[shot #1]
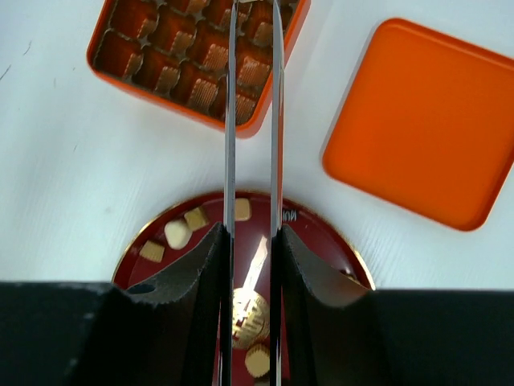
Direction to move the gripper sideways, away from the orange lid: left.
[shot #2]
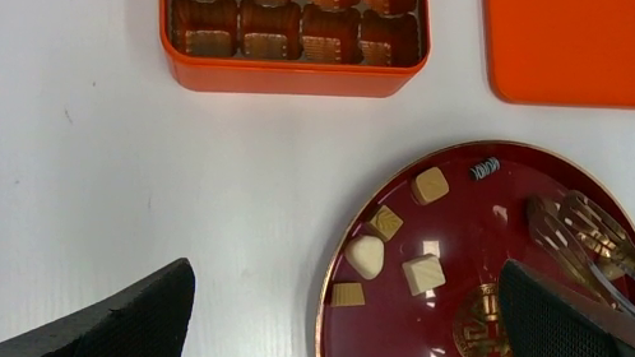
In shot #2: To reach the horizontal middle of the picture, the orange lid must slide left.
